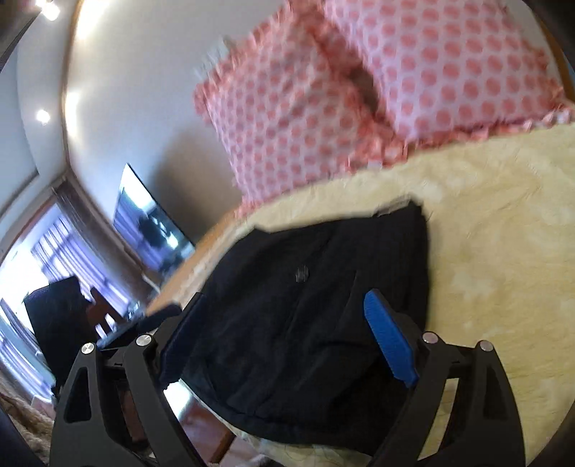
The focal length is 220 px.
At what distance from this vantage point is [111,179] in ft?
4.42

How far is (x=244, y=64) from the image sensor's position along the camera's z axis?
16.94 inches

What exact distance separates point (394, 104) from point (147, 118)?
3.291ft

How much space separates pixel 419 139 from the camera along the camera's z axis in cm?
30.6

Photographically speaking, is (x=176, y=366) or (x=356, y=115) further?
(x=356, y=115)

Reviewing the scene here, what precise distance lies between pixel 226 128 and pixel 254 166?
0.15m

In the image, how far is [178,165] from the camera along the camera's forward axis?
2.922 ft

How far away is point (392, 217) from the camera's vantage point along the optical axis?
0.20 meters

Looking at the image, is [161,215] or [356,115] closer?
[356,115]

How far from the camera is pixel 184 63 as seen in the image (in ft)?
1.75

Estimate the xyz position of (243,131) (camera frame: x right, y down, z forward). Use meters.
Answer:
(-0.112, -0.267, 0.520)

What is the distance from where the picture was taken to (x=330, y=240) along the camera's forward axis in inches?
9.52

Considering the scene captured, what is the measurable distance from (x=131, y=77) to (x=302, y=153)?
954mm

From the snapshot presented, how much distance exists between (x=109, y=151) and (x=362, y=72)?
1613mm

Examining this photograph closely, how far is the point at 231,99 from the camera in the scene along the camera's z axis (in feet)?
1.62

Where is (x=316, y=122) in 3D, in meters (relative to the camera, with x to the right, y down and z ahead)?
(0.061, -0.231, 0.411)

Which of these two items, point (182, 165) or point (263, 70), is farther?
point (182, 165)

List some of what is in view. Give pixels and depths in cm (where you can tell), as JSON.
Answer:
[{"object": "window", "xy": [43, 252]}, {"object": "dark screen", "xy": [147, 219], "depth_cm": 106.5}, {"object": "bedspread", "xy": [503, 234]}]
